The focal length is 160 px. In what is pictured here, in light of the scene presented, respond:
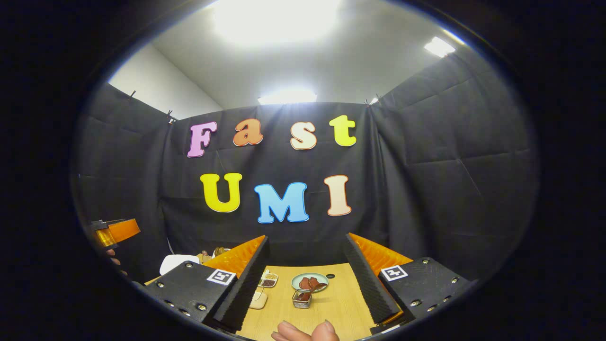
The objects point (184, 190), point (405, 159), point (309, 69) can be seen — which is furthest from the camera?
point (309, 69)

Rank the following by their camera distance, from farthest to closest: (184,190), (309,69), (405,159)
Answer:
(309,69), (184,190), (405,159)

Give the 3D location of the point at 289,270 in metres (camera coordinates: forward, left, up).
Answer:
(0.762, 0.086, -0.677)

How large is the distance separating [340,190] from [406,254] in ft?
2.11

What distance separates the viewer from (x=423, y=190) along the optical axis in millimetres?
595

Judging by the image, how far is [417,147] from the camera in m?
0.64

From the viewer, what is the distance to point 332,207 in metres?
0.95

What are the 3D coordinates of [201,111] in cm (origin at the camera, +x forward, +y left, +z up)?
(233.5, 209.6, 145.5)

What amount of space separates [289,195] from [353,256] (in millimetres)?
873

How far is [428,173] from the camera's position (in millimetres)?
560

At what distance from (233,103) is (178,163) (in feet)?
9.05

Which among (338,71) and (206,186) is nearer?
(206,186)

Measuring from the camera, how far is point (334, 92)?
2719mm

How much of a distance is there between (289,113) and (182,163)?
97.0cm

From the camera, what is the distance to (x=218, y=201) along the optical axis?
0.90 m

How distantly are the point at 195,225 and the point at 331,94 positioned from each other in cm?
335.5

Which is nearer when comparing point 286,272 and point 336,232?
point 286,272

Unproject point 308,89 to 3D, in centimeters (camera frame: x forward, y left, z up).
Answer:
(264.2, -9.3, 193.7)

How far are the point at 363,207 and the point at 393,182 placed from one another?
272mm

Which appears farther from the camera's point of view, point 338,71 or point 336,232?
point 338,71

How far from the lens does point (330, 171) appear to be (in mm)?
1011

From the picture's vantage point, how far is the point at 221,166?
94.9 cm

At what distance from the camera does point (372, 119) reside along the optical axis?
107.6cm
